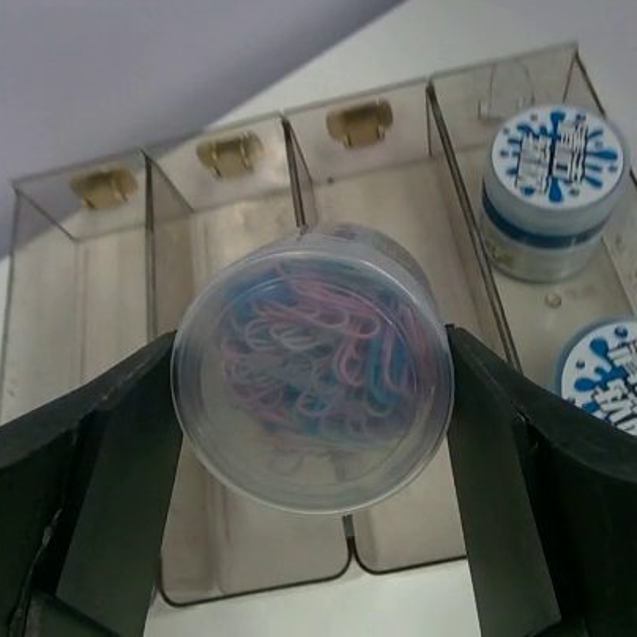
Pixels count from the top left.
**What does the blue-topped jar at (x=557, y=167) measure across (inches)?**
2.4 inches

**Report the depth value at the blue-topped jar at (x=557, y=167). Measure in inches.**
11.0 inches

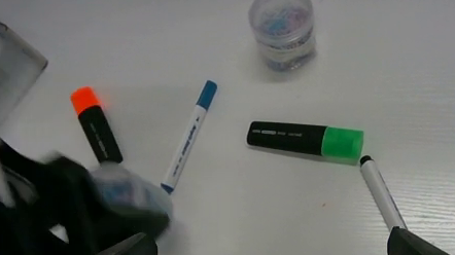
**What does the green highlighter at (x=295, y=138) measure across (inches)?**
1.0 inches

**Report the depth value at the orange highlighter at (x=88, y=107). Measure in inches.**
16.9 inches

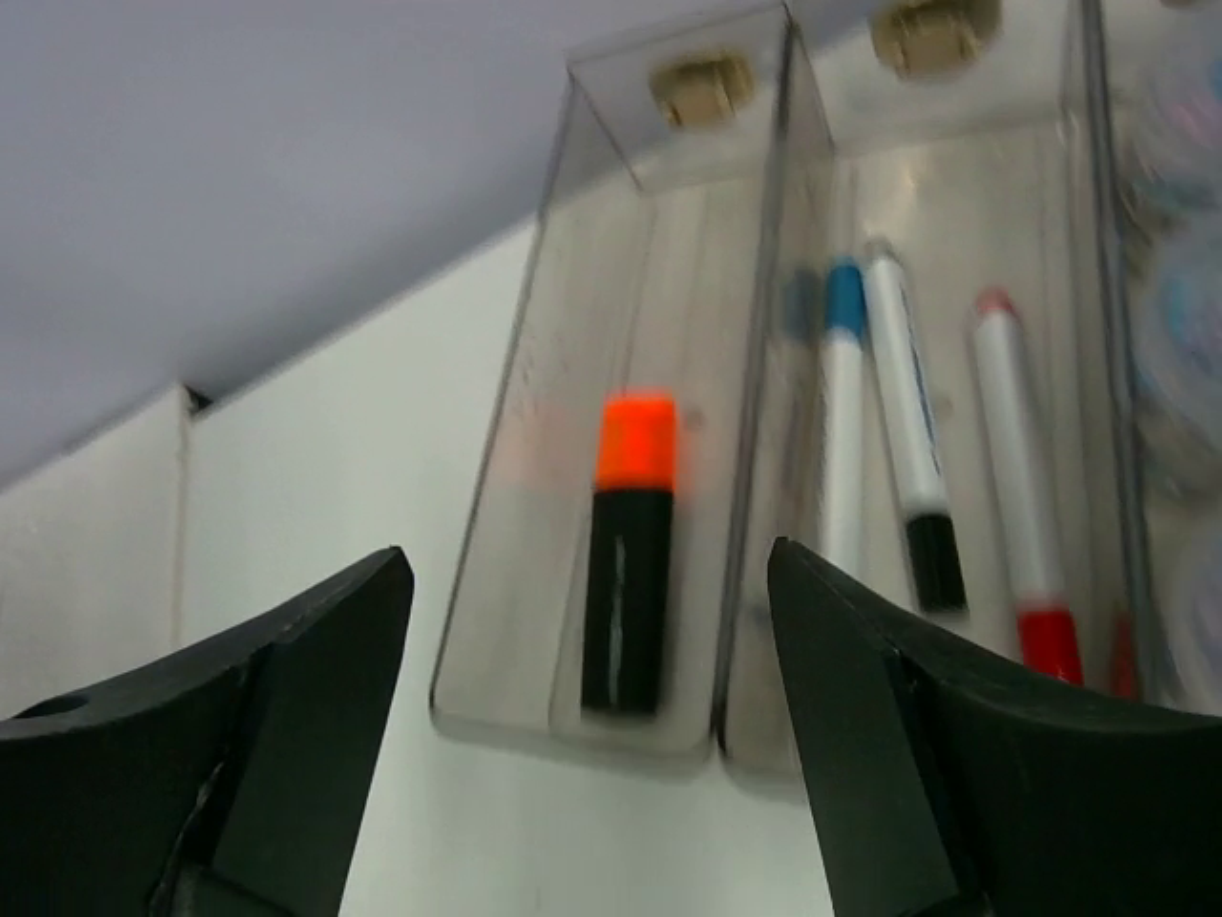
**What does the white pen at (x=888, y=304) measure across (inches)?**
0.5 inches

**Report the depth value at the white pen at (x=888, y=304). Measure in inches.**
9.5 inches

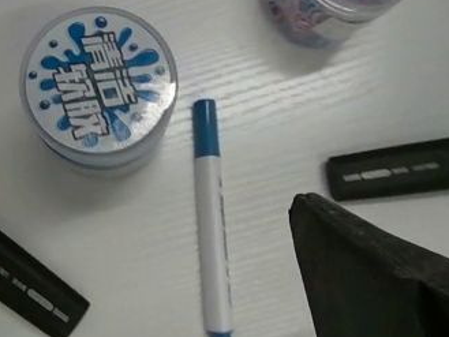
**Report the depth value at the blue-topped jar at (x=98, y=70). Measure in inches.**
8.4 inches

